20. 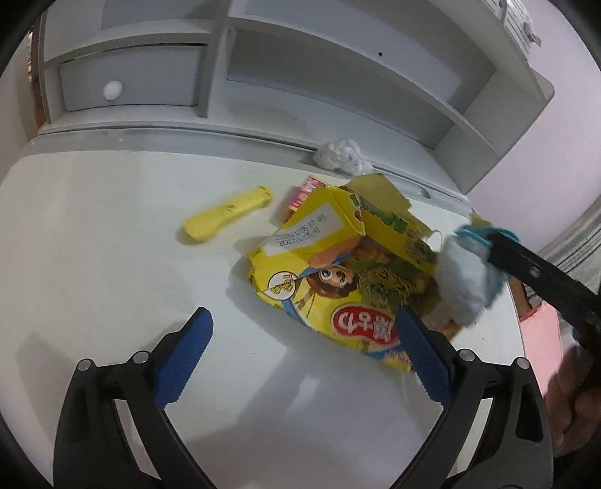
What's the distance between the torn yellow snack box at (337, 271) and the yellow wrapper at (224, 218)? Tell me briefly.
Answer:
Estimated: 8.4 cm.
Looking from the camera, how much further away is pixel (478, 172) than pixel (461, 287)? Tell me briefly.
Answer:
About 24.9 cm further away.
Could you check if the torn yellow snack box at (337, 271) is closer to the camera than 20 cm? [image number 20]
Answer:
yes
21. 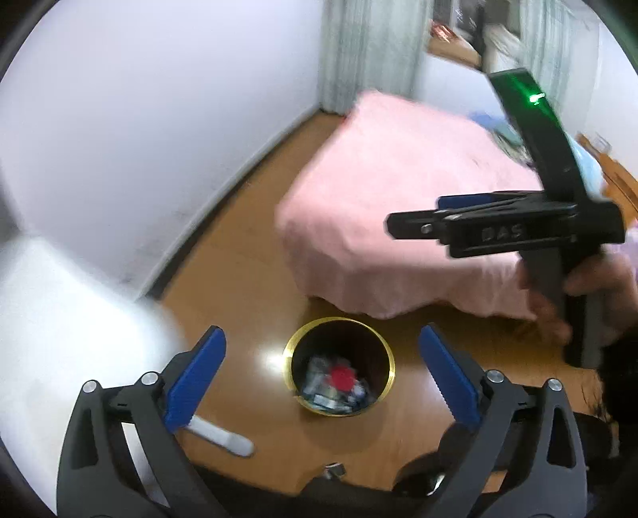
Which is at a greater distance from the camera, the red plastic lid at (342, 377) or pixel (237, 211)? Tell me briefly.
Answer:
Looks like pixel (237, 211).
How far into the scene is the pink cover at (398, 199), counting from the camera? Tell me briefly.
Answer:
Roughly 65.6 cm.
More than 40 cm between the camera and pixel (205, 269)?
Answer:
yes
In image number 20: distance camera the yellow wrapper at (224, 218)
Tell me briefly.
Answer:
Somewhere near 15.5 cm.
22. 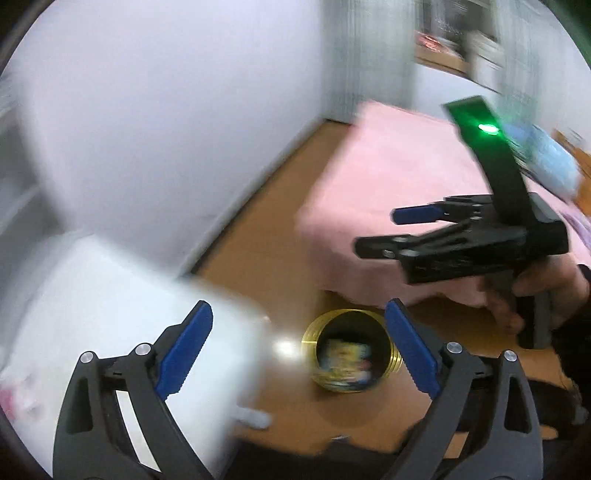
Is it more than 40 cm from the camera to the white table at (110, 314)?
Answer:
no
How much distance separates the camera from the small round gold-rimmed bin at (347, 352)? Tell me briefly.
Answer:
Roughly 68.5 cm from the viewpoint.
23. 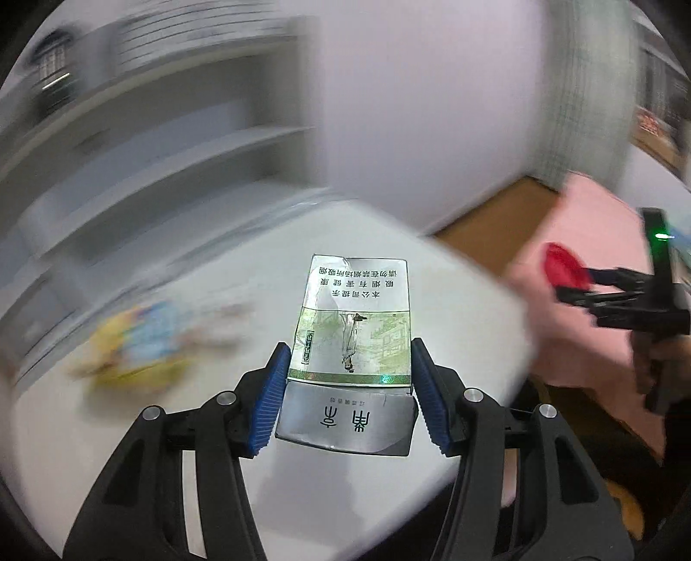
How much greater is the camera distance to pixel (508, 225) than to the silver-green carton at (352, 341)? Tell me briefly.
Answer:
Just about 151.8 cm.
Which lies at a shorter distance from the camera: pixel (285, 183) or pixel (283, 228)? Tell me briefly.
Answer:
Pixel (283, 228) is closer.
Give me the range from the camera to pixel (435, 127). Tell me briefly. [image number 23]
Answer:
Roughly 90.3 cm from the viewpoint.
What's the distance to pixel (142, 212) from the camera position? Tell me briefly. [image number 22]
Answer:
Roughly 65.2 cm from the viewpoint.
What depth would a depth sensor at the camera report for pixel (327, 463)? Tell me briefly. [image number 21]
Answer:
Approximately 54.0 cm.
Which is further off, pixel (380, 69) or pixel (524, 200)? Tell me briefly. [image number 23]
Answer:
Probably pixel (524, 200).
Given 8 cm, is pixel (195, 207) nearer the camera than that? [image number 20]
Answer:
no
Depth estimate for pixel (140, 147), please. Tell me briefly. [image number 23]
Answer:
Looks like 31.9 cm.
